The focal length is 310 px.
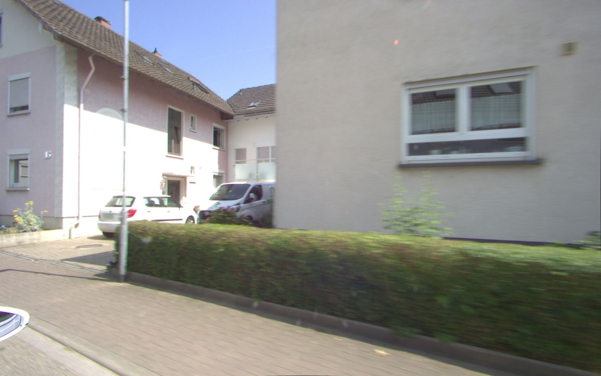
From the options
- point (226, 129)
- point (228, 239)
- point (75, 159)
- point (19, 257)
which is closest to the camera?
point (228, 239)

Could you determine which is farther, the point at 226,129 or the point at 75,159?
the point at 226,129

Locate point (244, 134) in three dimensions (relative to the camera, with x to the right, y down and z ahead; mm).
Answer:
(-3499, -3543, 19083)

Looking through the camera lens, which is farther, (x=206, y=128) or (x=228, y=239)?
(x=206, y=128)

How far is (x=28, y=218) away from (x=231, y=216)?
24.4ft

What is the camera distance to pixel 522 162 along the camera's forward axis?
4.30 m

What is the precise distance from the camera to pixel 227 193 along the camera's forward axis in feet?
42.4

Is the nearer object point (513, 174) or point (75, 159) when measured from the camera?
point (513, 174)

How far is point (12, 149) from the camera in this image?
11.3 m

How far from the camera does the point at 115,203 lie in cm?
1109

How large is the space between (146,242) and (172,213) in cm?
713

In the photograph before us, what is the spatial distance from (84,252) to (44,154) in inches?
198

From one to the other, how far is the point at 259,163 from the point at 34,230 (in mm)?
9194

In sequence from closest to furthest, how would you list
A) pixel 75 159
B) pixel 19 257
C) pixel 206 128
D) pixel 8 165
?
pixel 19 257 → pixel 75 159 → pixel 8 165 → pixel 206 128

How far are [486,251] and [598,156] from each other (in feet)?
5.97

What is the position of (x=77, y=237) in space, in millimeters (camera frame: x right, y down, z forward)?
(-7758, 1477, 10691)

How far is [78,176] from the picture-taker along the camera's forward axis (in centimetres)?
1075

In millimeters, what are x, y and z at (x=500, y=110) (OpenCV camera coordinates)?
(3003, -1209, 4629)

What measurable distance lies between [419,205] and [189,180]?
14.2 meters

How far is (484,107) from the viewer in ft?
15.4

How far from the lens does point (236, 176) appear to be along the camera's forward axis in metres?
16.6

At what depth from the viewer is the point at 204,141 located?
17200mm

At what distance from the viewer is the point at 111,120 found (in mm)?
11898
